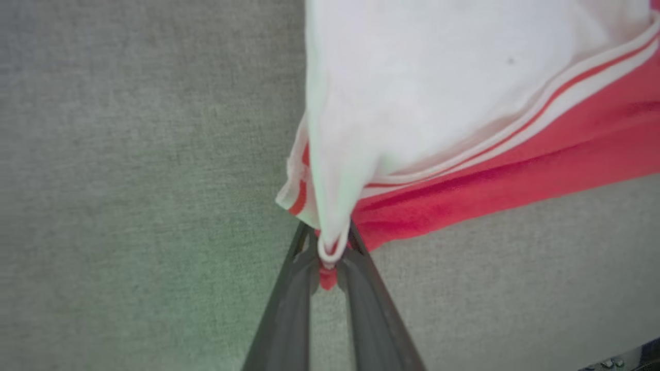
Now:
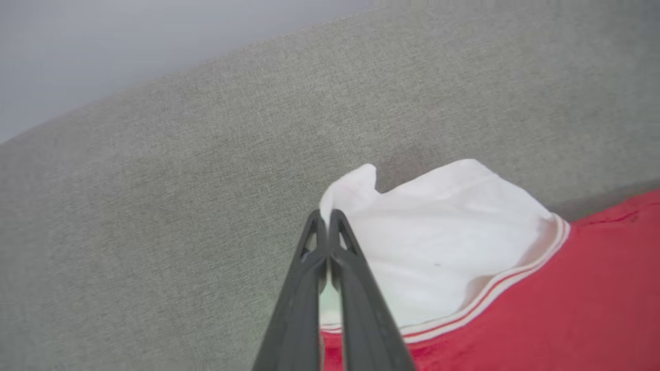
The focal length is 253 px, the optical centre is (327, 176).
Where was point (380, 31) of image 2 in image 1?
out of view
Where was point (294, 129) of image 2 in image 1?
out of view
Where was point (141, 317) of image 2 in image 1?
out of view
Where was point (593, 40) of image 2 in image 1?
out of view
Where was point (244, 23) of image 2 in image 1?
out of view
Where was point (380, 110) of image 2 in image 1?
out of view
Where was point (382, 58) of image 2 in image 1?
out of view
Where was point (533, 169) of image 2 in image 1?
out of view
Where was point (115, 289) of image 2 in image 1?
out of view
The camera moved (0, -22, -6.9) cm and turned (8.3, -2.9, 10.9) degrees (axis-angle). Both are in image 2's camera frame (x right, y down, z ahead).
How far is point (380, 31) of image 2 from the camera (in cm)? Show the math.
Match in image 1: out of view, so can't triangulate
Estimated depth ≈ 22.2 cm
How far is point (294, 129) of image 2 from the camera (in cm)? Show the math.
Match in image 1: out of view, so can't triangulate
Estimated depth ≈ 20.8 cm
